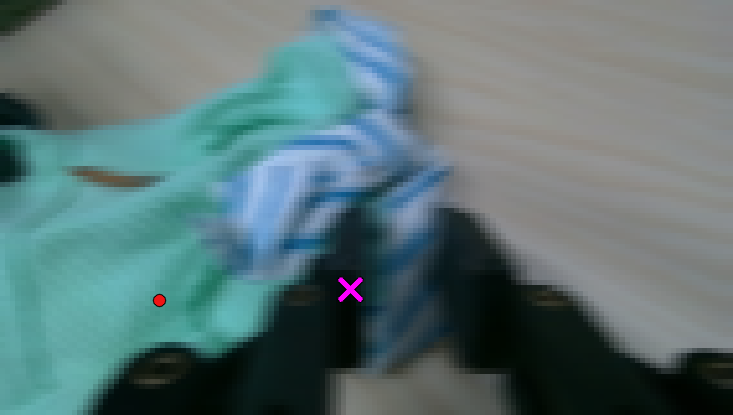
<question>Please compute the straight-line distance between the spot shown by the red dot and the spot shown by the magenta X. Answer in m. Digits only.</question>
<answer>0.069</answer>
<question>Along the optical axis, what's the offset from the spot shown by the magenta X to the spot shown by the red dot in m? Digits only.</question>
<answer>0.036</answer>
